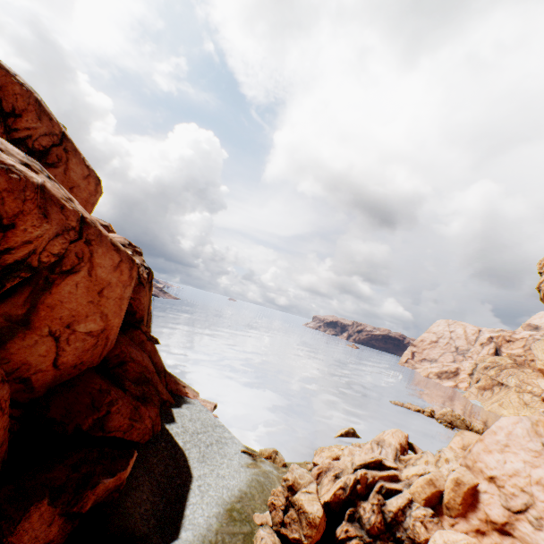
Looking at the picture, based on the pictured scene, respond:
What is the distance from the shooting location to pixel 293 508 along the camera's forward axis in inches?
625

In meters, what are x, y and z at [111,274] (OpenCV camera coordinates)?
(-11.64, 0.19, 20.78)

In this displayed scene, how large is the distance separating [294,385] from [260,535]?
119 feet

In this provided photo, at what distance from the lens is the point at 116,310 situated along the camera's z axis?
21.4m

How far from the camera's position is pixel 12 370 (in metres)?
15.1

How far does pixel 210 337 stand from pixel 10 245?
6385 cm

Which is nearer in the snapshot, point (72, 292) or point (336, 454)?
point (72, 292)

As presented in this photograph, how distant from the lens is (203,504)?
1566 centimetres

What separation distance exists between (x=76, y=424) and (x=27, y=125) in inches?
889

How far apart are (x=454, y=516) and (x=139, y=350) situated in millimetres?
24308

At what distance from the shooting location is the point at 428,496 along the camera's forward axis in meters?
15.4

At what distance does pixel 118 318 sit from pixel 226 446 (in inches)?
527

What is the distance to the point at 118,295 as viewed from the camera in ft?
71.1

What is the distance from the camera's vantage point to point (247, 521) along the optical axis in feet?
51.1

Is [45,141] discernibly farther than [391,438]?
Yes

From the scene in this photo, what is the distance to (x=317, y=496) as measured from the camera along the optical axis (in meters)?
16.0

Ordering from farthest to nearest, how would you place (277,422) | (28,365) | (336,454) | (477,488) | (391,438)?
(277,422) > (336,454) > (391,438) > (28,365) > (477,488)

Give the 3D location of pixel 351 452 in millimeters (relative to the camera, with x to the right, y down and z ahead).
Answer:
(6151, 14041, 22081)

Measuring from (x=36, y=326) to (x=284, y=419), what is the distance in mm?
27261

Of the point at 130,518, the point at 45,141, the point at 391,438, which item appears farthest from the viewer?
the point at 45,141

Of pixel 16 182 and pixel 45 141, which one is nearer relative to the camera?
pixel 16 182

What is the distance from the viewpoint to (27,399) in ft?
52.6

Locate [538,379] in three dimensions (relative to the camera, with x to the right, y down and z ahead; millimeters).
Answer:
(74193, 30165, 79267)
